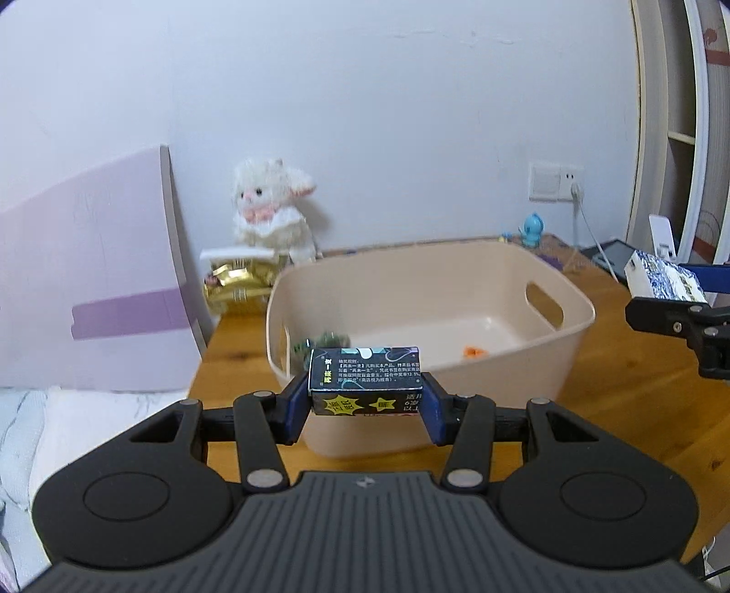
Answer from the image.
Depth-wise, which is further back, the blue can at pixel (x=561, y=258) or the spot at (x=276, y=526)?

Not found.

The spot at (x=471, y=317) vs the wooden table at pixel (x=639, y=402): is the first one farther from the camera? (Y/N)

Y.

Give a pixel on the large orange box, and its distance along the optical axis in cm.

No large orange box visible.

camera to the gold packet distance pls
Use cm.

Approx. 50.6cm.

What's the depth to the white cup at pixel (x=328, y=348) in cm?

Not in frame.

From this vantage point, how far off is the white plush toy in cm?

Approx. 56.2cm.

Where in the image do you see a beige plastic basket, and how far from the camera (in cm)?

(x=566, y=333), 24.2cm

